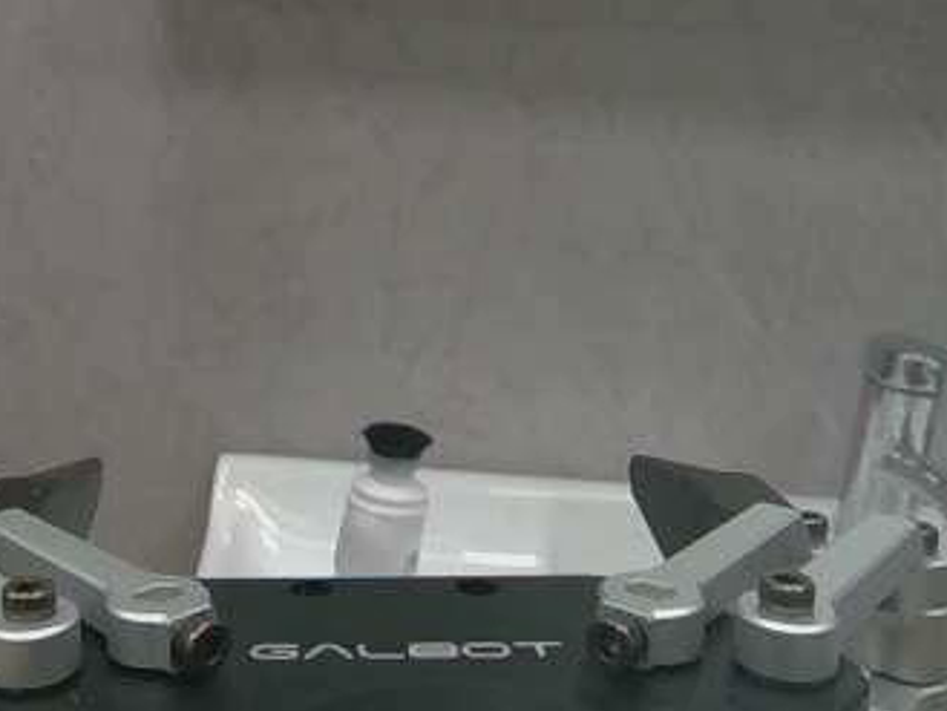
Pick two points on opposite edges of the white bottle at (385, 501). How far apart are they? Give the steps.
Real size ~ 3.6 cm
Endpoints: (348, 495), (425, 509)
Size in pixels = sqrt((425 - 348)**2 + (509 - 495)**2) = 78 px
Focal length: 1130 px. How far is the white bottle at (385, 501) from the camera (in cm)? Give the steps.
Distance from the camera = focal length * real size / size in pixels = 1130 * 3.6 / 78 = 52.2 cm
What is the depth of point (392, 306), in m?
0.720
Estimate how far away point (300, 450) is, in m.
0.731
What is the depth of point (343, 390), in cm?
72.6
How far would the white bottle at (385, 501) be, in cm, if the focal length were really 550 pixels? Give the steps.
Distance from the camera = focal length * real size / size in pixels = 550 * 3.6 / 78 = 25.4 cm
